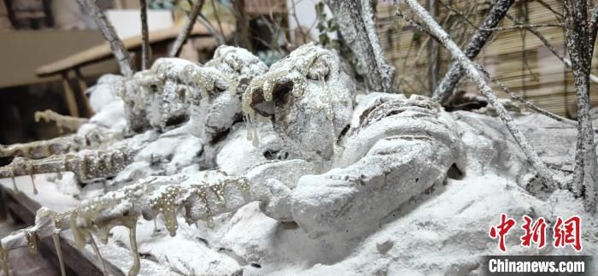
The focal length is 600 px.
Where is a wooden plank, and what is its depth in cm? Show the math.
Location: (107, 52)
Edges: (35, 71), (230, 25)
Size in pixels = √((230 − 35)² + (71 − 25)²) = 200 px
True size ≈ 66.1 cm
Depth = focal length × true size ÷ size in pixels = 600 × 66.1 ÷ 200 = 198.3 cm
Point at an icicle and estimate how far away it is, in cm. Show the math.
Location: (167, 208)
Edges: (167, 187), (171, 236)
Size in pixels = √((171 − 167)² + (236 − 187)²) = 49 px
True size ≈ 6.5 cm
Depth = focal length × true size ÷ size in pixels = 600 × 6.5 ÷ 49 = 79.6 cm
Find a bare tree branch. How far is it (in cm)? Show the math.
Location: (524, 101)
Edges: (476, 66), (576, 126)
Size in pixels = √((576 − 476)² + (126 − 66)²) = 117 px
True size ≈ 18.2 cm
Depth = focal length × true size ÷ size in pixels = 600 × 18.2 ÷ 117 = 93.3 cm
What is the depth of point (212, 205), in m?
0.833
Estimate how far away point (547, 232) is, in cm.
74.8
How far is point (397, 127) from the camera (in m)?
0.846
